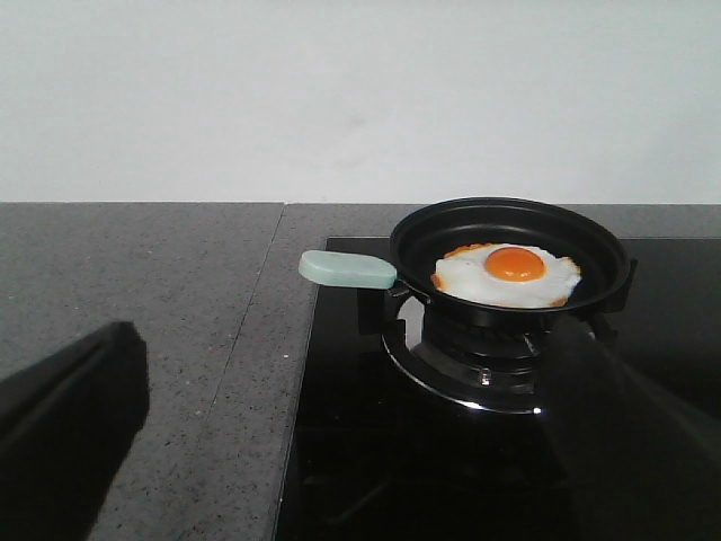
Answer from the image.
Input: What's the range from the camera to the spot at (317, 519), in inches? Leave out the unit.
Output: 12.1
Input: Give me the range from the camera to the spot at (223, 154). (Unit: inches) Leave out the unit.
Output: 26.3
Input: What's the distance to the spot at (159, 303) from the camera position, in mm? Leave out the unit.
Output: 501
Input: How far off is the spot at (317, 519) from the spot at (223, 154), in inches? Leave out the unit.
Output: 18.4
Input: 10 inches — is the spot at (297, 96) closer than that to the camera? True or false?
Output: False
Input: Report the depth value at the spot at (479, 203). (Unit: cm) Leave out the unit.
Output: 47.6
